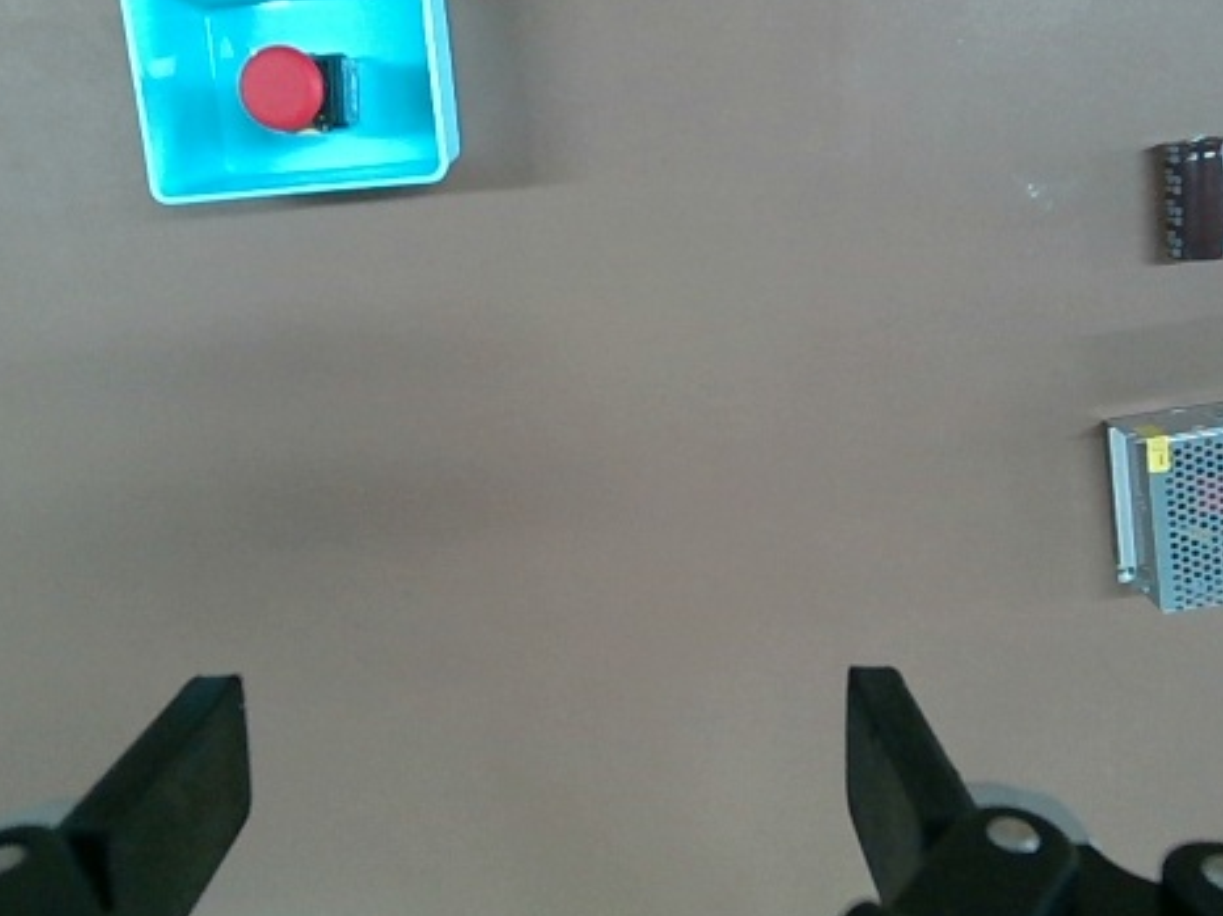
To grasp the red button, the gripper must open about 3.9 cm.
